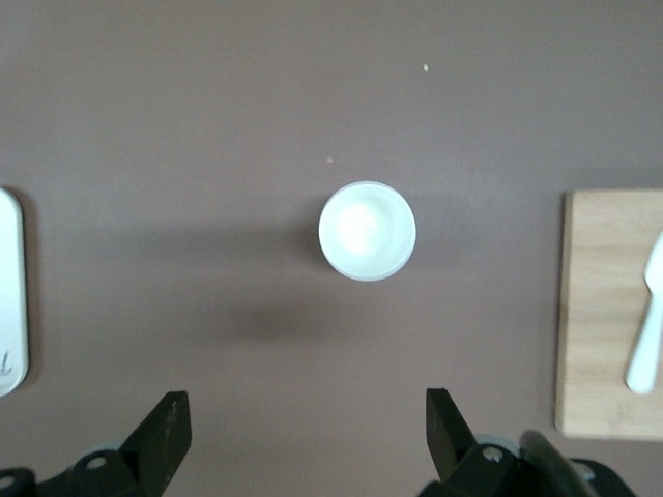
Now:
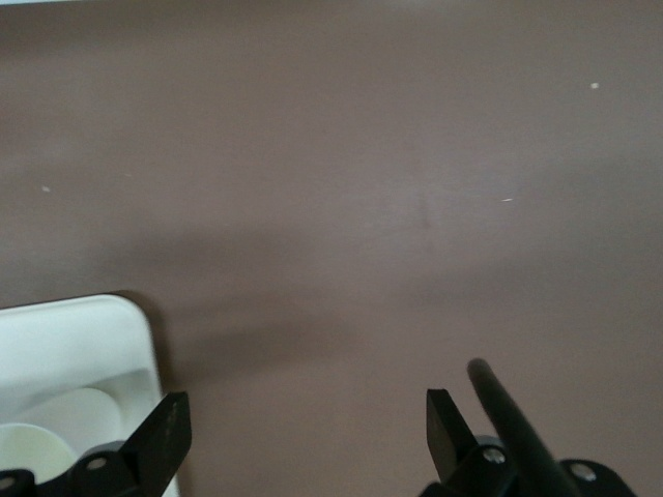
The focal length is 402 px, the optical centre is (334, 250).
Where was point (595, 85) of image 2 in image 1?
[426, 67]
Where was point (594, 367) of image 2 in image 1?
[390, 324]
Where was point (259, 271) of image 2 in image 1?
[112, 188]
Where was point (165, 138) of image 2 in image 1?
[54, 68]
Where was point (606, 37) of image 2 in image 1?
[443, 24]
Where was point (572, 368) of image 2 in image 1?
[369, 320]
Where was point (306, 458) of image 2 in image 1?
[130, 348]
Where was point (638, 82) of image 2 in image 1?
[469, 68]
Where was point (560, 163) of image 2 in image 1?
[383, 133]
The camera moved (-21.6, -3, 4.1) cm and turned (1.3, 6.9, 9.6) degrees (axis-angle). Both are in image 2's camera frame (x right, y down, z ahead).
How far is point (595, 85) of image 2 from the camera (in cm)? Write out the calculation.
In image 1: (426, 67)
Lens distortion: small
Without the rotation = (426, 67) rotated by (-1.3, -6.9, -9.6) degrees = (346, 72)
Shift in x = 346 - 595 = -249 px
Pixels from centre = 346 - 334 = 12 px
Depth = (focal length * move right - pixels from centre * move ahead) / shift = (402 * (-21.6) - 12 * 4.1) / (-249) = (-8683.2 - 49.2) / (-249) = -8732.4 / (-249) = 35.1 cm
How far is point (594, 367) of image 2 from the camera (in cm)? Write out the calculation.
In image 1: (390, 324)
Lens distortion: small
Without the rotation = (390, 324) rotated by (-1.3, -6.9, -9.6) degrees = (354, 326)
Shift in x = 354 - 594 = -240 px
Pixels from centre = 354 - 334 = 20 px
Depth = (focal length * move right - pixels from centre * move ahead) / shift = (402 * (-21.6) - 20 * 4.1) / (-240) = (-8683.2 - 82) / (-240) = -8765.2 / (-240) = 36.5 cm
